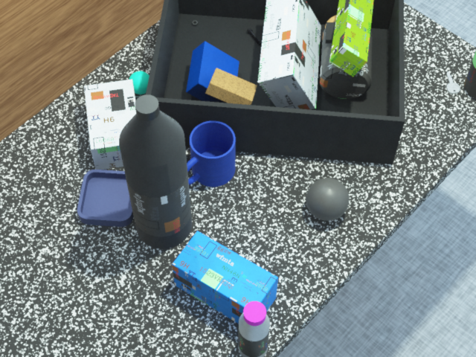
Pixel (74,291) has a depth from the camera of 1.3 m.
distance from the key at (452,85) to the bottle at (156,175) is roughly 0.6 m
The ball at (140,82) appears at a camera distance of 1.4 m.
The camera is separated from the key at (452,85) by 1.5 m.
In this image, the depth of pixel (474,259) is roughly 2.0 m.
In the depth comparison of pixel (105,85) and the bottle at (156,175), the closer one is the bottle at (156,175).
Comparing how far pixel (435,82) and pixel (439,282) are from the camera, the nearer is pixel (435,82).
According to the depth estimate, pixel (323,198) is 1.3 m from the camera.
